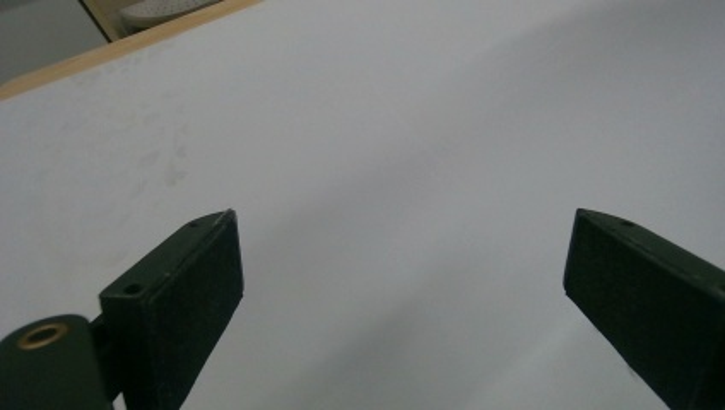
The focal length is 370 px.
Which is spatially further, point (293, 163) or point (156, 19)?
point (156, 19)

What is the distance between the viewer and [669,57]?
237 mm

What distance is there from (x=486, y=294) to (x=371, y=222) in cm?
6.3

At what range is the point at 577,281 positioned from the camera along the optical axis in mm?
93

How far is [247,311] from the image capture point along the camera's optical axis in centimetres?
16.3

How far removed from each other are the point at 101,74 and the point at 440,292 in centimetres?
32.8

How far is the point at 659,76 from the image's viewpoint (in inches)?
8.95

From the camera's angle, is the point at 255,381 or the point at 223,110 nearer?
the point at 255,381

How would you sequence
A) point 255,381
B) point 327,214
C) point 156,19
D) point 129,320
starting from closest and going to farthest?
1. point 129,320
2. point 255,381
3. point 327,214
4. point 156,19

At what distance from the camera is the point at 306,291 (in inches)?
6.58

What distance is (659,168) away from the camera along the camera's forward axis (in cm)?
18.6

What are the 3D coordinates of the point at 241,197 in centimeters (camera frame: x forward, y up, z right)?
(20.7, 0.4, -6.8)

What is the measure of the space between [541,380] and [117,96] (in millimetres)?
332

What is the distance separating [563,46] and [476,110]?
0.092 metres

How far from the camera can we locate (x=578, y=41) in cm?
25.8

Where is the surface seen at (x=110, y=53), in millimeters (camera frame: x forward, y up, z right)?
(371, 153, -255)

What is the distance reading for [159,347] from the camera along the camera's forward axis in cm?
6.3

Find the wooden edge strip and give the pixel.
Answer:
(129, 45)
